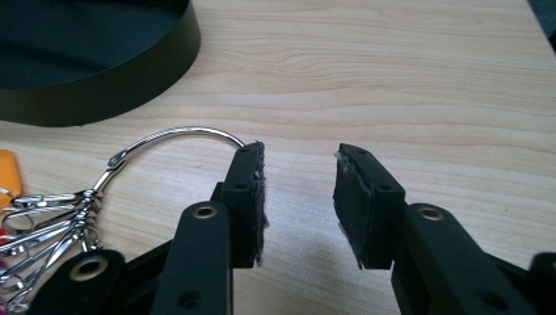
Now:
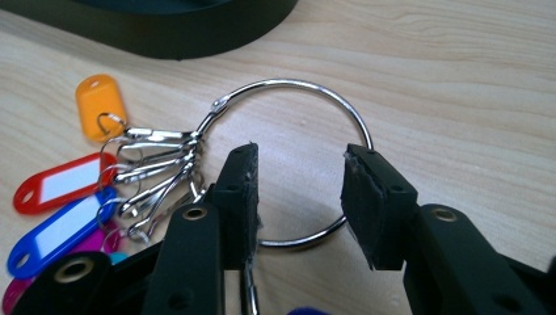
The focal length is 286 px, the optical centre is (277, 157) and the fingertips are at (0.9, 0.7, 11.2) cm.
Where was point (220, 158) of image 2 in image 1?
[119, 210]
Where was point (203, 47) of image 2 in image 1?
[108, 108]
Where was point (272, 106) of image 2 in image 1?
[169, 155]
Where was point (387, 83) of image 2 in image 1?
[276, 117]
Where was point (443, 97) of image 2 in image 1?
[326, 121]
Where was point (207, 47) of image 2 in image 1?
[112, 108]
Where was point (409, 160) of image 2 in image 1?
[298, 183]
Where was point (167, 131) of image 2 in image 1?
[58, 195]
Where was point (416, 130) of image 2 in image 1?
[303, 154]
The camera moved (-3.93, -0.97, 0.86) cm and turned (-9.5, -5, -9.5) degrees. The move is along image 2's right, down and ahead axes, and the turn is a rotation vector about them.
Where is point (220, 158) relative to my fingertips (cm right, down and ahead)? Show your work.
Same point in image 1: (119, 210)
Lens distortion: small
Without the rotation = (119, 210) rotated by (9.5, 5, 9.5) degrees = (149, 138)
Disparity in x = 149 − 220 = -71 px
Pixels from centre = 149 − 277 = -128 px
Depth = (focal length × move right − pixels from centre × move ahead) ÷ disparity = (286 × (-3.93) − (-128) × 0.86) ÷ (-71) = (-1123.98 − (-110.08)) ÷ (-71) = -1013.9 ÷ (-71) = 14.3 cm
Right of the camera = (x − centre x) × depth ÷ focal length = (220 − 277) × 14.3 ÷ 286 = -2.9 cm
Down from the camera = (y − centre y) × depth ÷ focal length = (158 − 157) × 14.3 ÷ 286 = 0.1 cm
From the fingertips = (right, down, depth) − fingertips = (-2.9, 0.1, 14.3) − (0.9, 0.7, 11.2) = (-3.8, -0.6, 3.1) cm
Would closing now pinch that exact spot? no
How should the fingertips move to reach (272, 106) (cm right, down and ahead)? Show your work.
Same point in image 1: (169, 155)
Lens distortion: small
Without the rotation = (169, 155) rotated by (9.5, 5, 9.5) degrees = (200, 92)
Disparity in x = 200 − 272 = -72 px
Pixels from centre = 200 − 277 = -77 px
Depth = (focal length × move right − pixels from centre × move ahead) ÷ disparity = (286 × (-3.93) − (-77) × 0.86) ÷ (-72) = (-1123.98 − (-66.22)) ÷ (-72) = -1057.76 ÷ (-72) = 14.7 cm
Right of the camera = (x − centre x) × depth ÷ focal length = (272 − 277) × 14.7 ÷ 286 = -0.3 cm
Down from the camera = (y − centre y) × depth ÷ focal length = (106 − 157) × 14.7 ÷ 286 = -2.6 cm
From the fingertips = (right, down, depth) − fingertips = (-0.3, -2.6, 14.7) − (0.9, 0.7, 11.2) = (-1.2, -3.3, 3.5) cm
Would closing now pinch that exact spot? no
